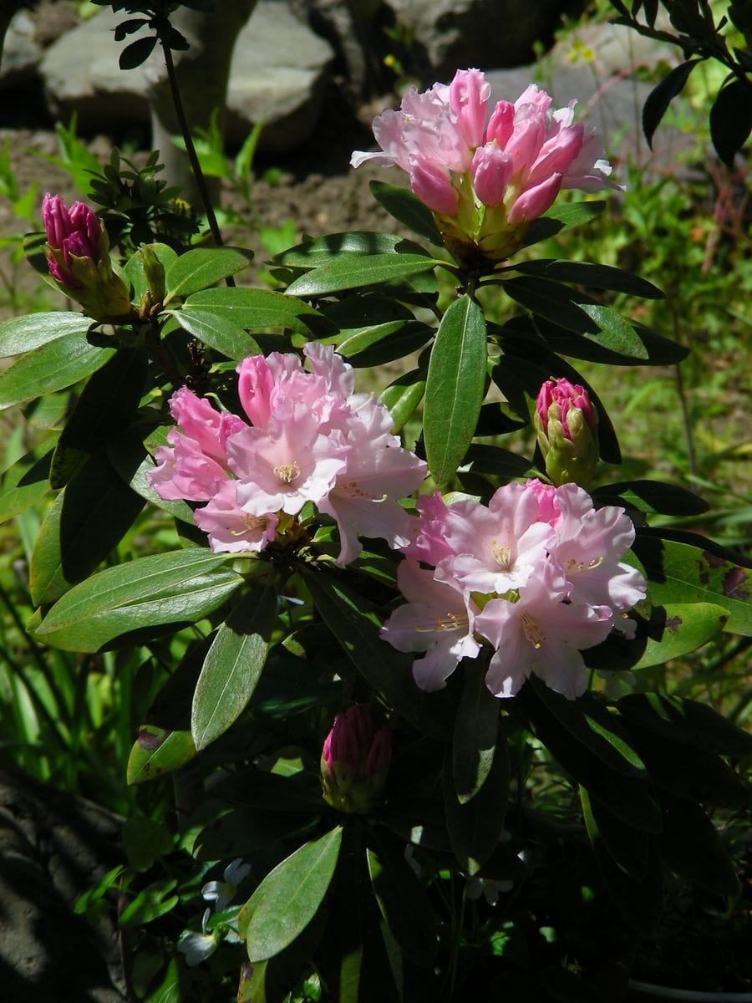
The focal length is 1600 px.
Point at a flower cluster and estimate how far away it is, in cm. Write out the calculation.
Position in the image: (289, 456)
Endpoints: (159, 448), (425, 465)
Span in pixels = sqrt((425 - 159)^2 + (465 - 448)^2) = 267 px
Physical span: about 10.1 cm
Distance = focal length * physical span / span in pixels = 1600 * 10.1 / 267 = 60.5 cm
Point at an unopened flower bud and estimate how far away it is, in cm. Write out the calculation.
Position in the image: (83, 259)
Endpoints: (48, 194), (114, 319)
Span in pixels = sqrt((114 - 48)^2 + (319 - 194)^2) = 141 px
Physical span: about 5.8 cm
Distance = focal length * physical span / span in pixels = 1600 * 5.8 / 141 = 65.8 cm
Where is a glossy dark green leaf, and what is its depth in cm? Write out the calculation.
Position in the image: (139, 598)
Endpoints: (35, 631), (236, 572)
Span in pixels = sqrt((236 - 35)^2 + (631 - 572)^2) = 209 px
Physical span: about 8.5 cm
Distance = focal length * physical span / span in pixels = 1600 * 8.5 / 209 = 65.1 cm
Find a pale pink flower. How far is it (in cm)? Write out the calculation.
Position in the image: (541, 635)
Endpoints: (486, 681), (582, 603)
Span in pixels = sqrt((582 - 486)^2 + (681 - 603)^2) = 124 px
Physical span: about 4.7 cm
Distance = focal length * physical span / span in pixels = 1600 * 4.7 / 124 = 60.6 cm
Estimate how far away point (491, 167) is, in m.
0.641
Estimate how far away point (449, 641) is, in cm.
61.6
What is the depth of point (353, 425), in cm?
60.2
